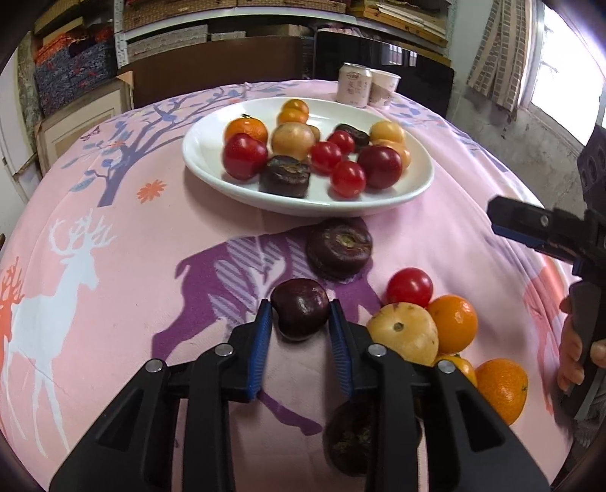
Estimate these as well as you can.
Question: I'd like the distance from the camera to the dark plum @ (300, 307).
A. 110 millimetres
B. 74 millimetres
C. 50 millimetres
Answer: A

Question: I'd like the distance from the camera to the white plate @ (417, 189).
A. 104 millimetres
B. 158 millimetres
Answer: B

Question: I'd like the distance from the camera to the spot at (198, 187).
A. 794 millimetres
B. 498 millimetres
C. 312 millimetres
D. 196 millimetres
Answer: D

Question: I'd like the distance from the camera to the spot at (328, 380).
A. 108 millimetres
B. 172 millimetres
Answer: A

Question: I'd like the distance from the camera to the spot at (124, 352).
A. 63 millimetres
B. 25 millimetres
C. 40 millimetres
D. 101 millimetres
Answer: D

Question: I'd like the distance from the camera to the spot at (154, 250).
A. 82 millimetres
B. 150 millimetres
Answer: B

